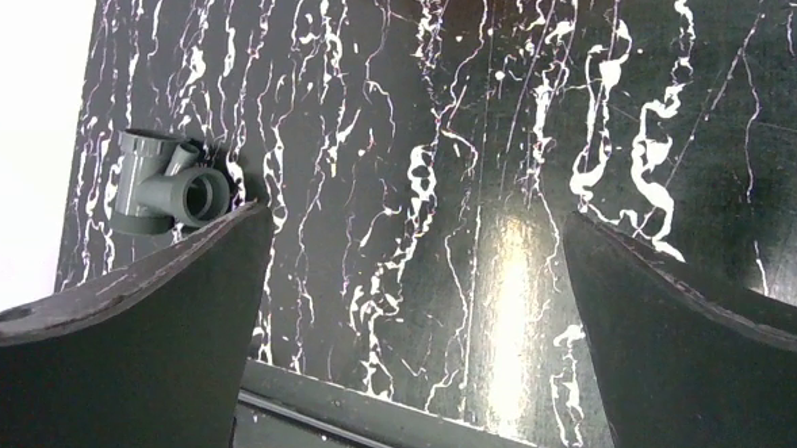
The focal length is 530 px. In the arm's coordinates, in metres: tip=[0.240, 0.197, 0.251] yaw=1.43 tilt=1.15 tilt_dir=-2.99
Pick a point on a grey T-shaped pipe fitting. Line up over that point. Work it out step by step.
Grey T-shaped pipe fitting: pixel (164, 191)
Spot straight below the gripper: (611, 244)
Error right in the image ≈ -0.390 m
Error up in the image ≈ 0.056 m
Image right, in the arm's axes = (cos(yaw), sin(yaw)) = (cos(1.43), sin(1.43)) = (0.140, 0.990)
Image up, in the arm's axes = (-sin(yaw), cos(yaw)) = (-0.990, 0.140)
Move = error right × image right + error up × image up = -0.390 × (0.140, 0.990) + 0.056 × (-0.990, 0.140) = (-0.110, -0.378) m
New position = tip + move = (0.240, 0.197) + (-0.110, -0.378) = (0.130, -0.181) m
Length of the move = √((-0.110)² + (-0.378)²) = 0.394 m
Lined up already (within 0.02 m)? 0.394 ≥ 0.02, so no
